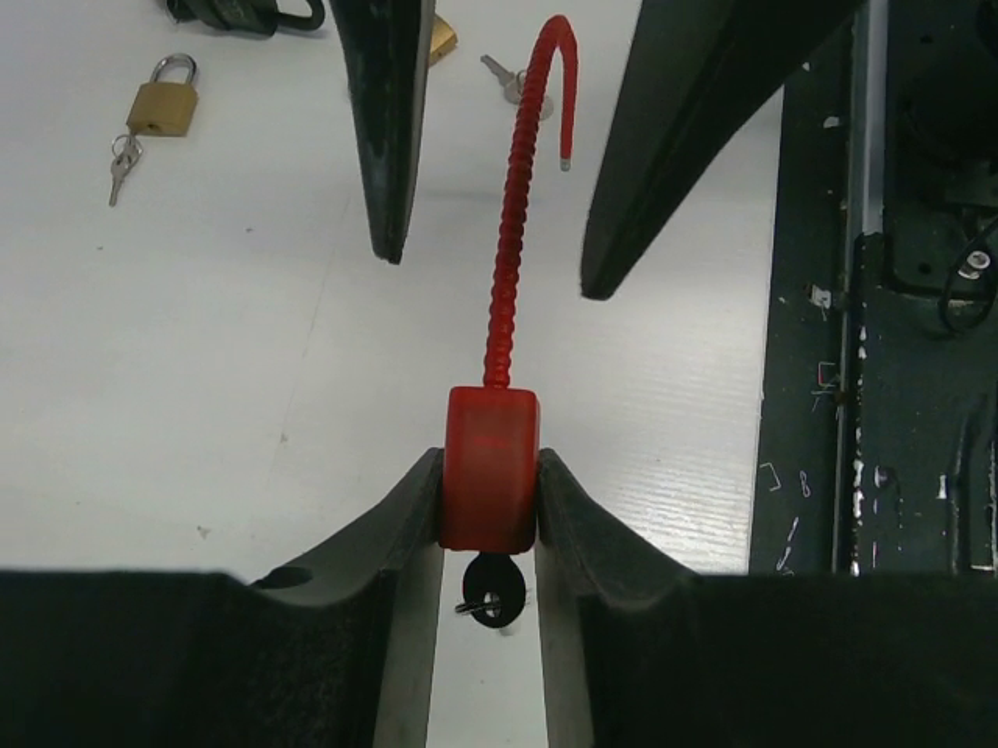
Lateral offset direction of the brass padlock at (164, 105) relative to the TCP: left or right?
left
Along the line the hand is pointing, how far ahead of the fingertips does the brass padlock at (164, 105) lie? Measure in centimetres.
29.2 centimeters
